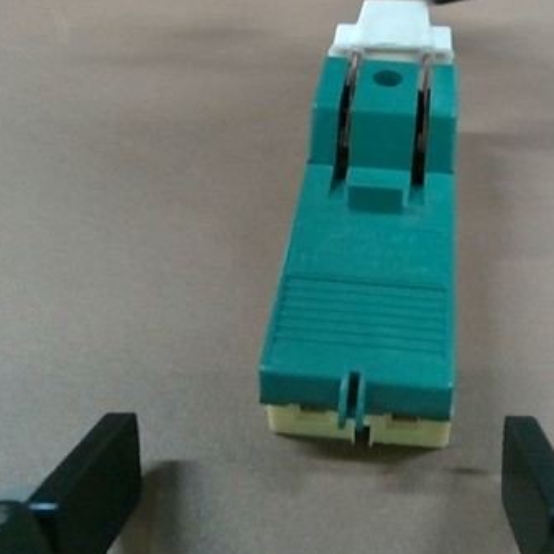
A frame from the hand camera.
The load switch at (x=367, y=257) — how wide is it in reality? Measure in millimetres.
approx. 42 millimetres
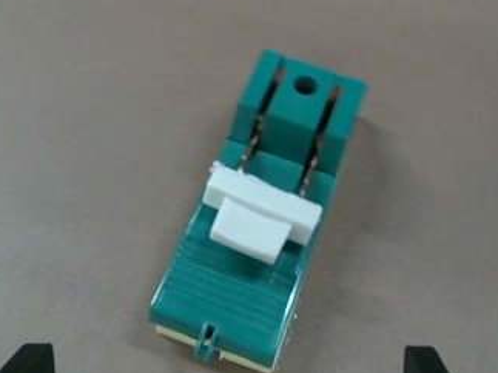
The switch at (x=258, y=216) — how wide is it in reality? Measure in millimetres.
approx. 39 millimetres
